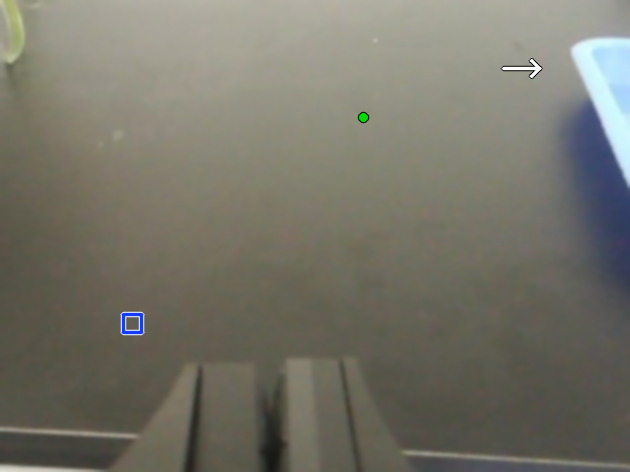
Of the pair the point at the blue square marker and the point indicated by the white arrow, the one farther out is the point indicated by the white arrow.
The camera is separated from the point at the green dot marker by 0.476 m.
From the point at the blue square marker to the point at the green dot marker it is 0.242 m.
